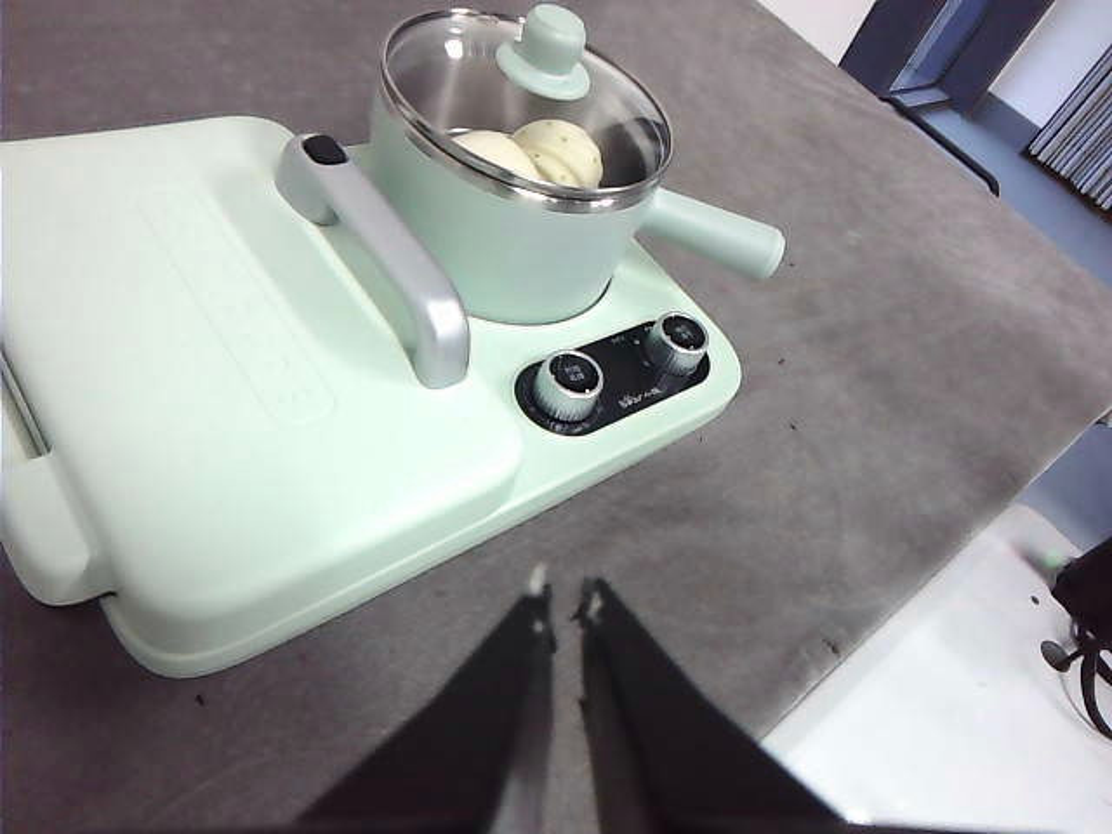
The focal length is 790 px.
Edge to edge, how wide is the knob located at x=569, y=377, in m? Somewhere near 0.035m.
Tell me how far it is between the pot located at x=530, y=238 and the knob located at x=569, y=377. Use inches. Approximately 2.8in.
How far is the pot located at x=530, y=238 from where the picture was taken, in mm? It's 383mm away.
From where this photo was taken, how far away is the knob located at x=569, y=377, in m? Around 0.398m.
